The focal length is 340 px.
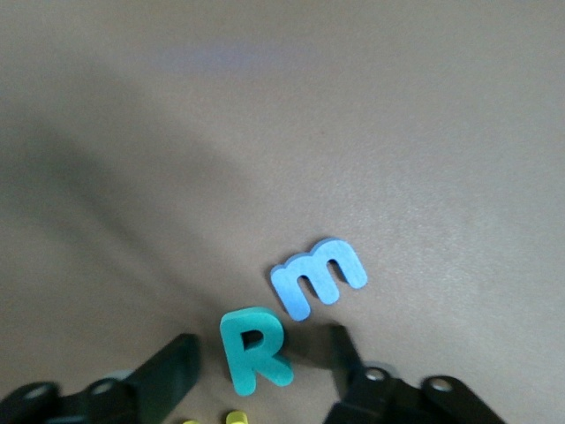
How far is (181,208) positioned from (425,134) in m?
0.113

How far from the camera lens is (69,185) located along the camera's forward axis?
0.142 meters

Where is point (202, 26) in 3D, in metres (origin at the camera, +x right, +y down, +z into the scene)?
(-0.035, -0.079, 0.144)

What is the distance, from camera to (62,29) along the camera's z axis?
140 millimetres

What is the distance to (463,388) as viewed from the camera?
10.2 cm

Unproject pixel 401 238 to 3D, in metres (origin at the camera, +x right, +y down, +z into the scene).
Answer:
(0.053, 0.011, 0.154)

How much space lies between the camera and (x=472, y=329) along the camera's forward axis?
0.518 ft

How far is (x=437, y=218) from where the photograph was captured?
155mm

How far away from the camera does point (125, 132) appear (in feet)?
0.469

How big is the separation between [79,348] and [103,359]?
0.011 meters

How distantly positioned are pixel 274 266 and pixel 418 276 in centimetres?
6.6

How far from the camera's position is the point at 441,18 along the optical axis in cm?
15.2

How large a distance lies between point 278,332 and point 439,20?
155mm

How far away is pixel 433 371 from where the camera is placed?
6.19 inches
